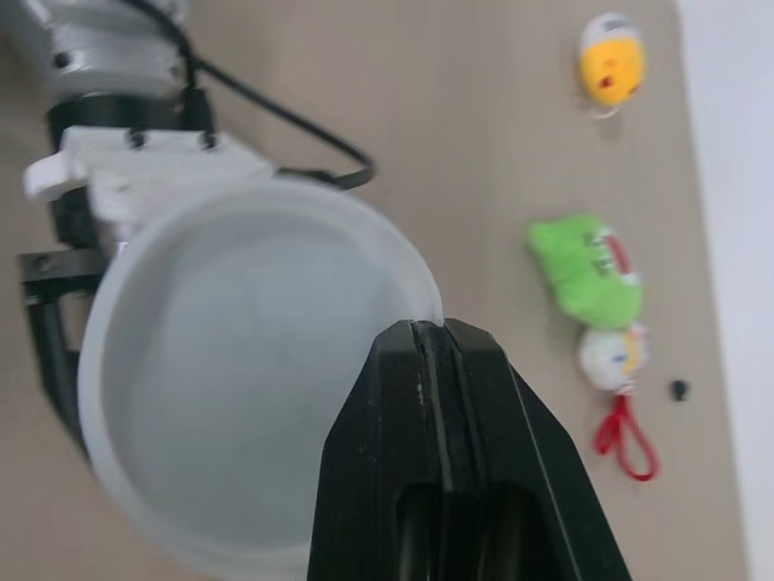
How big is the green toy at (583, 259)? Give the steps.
True size ≈ 9.6 cm
Endpoints: (564, 219), (617, 327)
Size in pixels = √((617 - 564)² + (327 - 219)²) = 120 px
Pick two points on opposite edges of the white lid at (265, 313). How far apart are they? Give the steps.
True size ≈ 7.1 cm
Endpoints: (146, 534), (332, 190)
Size in pixels = √((332 - 146)² + (534 - 190)²) = 391 px
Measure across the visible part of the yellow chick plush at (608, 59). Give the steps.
True size ≈ 6.2 cm
Endpoints: (581, 59), (645, 59)
Size in pixels = 645 - 581 = 64 px
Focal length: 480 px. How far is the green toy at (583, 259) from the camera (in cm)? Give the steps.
Distance = focal length · true size / size in pixels = 480 · 9.6 / 120 = 38.4 cm
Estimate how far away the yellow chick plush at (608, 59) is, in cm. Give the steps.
Distance = focal length · true size / size in pixels = 480 · 6.2 / 64 = 46.5 cm
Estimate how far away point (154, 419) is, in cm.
8.7
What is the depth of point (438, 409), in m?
0.065
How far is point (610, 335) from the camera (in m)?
0.384
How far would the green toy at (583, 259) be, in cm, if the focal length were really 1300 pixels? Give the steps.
Distance = focal length · true size / size in pixels = 1300 · 9.6 / 120 = 104.0 cm
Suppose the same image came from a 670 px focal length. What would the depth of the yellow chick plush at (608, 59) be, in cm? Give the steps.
Distance = focal length · true size / size in pixels = 670 · 6.2 / 64 = 64.9 cm
